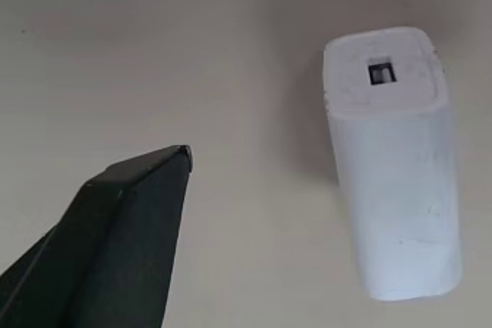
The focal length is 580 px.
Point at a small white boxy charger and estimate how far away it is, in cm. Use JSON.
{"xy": [392, 158], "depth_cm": 10.0}
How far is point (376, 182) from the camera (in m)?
0.103
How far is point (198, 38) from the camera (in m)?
0.119
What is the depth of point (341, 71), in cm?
10.5
